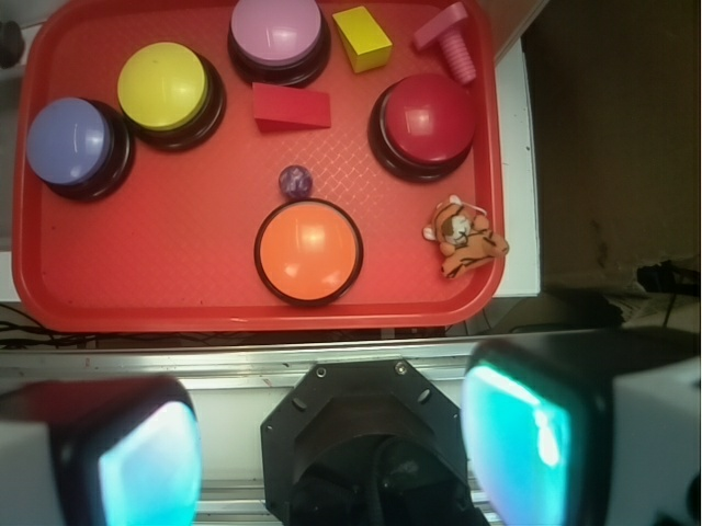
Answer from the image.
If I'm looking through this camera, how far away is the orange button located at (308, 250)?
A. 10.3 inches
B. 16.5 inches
A
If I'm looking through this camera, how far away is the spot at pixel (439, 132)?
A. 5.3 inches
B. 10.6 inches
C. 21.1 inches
B
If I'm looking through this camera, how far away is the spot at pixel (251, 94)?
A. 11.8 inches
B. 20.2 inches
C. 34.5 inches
A
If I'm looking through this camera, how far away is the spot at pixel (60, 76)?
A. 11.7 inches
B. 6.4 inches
A
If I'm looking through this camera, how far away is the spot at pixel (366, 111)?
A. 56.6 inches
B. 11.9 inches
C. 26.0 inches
B
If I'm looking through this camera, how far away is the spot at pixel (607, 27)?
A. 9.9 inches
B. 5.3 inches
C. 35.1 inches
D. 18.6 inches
A
